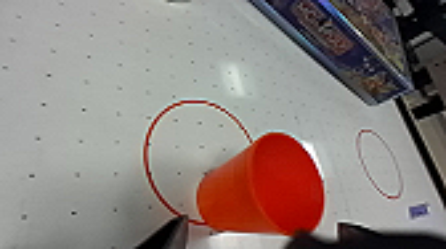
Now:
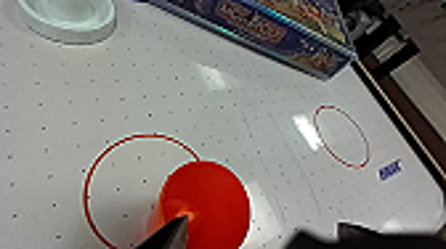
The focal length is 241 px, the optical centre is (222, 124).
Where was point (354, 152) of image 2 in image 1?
[388, 182]
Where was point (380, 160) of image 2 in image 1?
[411, 198]
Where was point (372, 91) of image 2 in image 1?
[410, 129]
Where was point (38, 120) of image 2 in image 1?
[116, 56]
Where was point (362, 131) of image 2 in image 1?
[397, 164]
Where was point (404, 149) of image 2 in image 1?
[433, 195]
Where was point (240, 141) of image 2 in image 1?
hidden
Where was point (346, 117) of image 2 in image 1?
[385, 147]
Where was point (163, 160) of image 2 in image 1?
[220, 132]
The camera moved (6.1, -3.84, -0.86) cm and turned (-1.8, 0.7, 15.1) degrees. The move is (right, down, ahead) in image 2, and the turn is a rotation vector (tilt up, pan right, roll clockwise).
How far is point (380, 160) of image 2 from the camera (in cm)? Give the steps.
Same point in image 1: (411, 198)
Lens distortion: small
Corrected for the turn = (411, 198) rotated by (1.8, -0.7, -15.1) degrees = (417, 139)
Shift in x = 417 − 380 = 37 px
Pixels from centre = 417 − 222 = 195 px
Depth = (focal length × move right − pixels from centre × move ahead) ÷ shift = (241 × 6.1 − 195 × (-0.86)) ÷ 37 = (1470.1 − (-167.7)) ÷ 37 = 1637.8 ÷ 37 = 44.3 cm
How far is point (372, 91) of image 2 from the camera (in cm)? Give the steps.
Same point in image 1: (410, 129)
Lens distortion: small
Corrected for the turn = (410, 129) rotated by (1.8, -0.7, -15.1) degrees = (400, 73)
Shift in x = 400 − 372 = 28 px
Pixels from centre = 400 − 222 = 178 px
Depth = (focal length × move right − pixels from centre × move ahead) ÷ shift = (241 × 6.1 − 178 × (-0.86)) ÷ 28 = (1470.1 − (-153.08)) ÷ 28 = 1623.18 ÷ 28 = 58.0 cm
